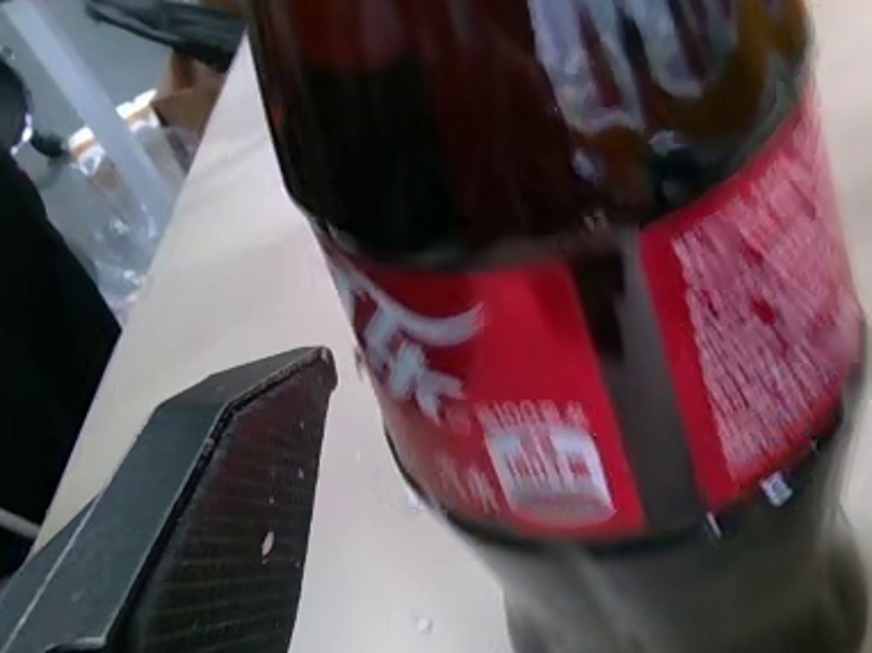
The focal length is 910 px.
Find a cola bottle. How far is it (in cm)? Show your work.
Position in the image: (558, 336)
Opposite edges: (343, 299), (837, 207)
Apparent size = sqrt((837 - 343)**2 + (299 - 207)**2) = 502 px
Actual size ~ 4.6 cm
Depth = focal length * actual size / apparent size = 910 * 4.6 / 502 = 8.3 cm
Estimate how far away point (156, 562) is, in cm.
6.2
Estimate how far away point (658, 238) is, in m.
0.073
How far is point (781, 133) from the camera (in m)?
0.075
